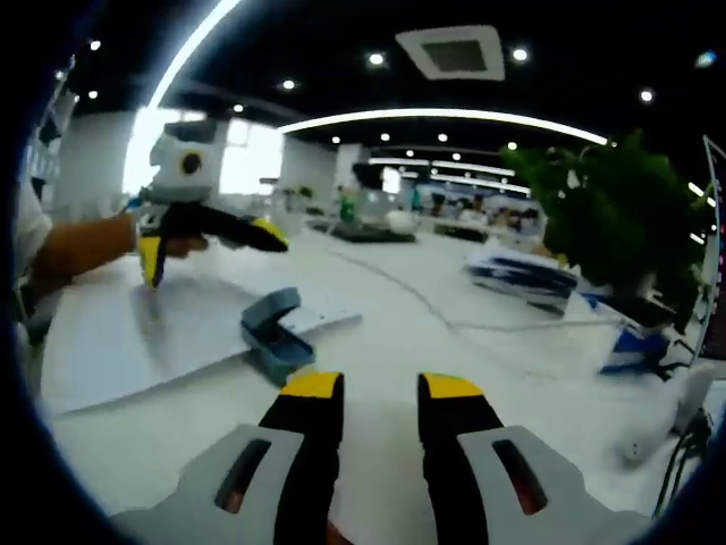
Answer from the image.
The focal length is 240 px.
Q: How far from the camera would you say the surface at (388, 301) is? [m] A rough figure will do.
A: 0.28 meters
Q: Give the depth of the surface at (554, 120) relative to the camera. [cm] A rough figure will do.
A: 260 centimeters
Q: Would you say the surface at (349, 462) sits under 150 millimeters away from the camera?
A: yep
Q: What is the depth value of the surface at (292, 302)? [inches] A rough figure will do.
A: 6 inches
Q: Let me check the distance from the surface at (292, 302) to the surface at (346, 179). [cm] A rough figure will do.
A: 616 centimeters
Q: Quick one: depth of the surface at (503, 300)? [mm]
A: 316 millimeters
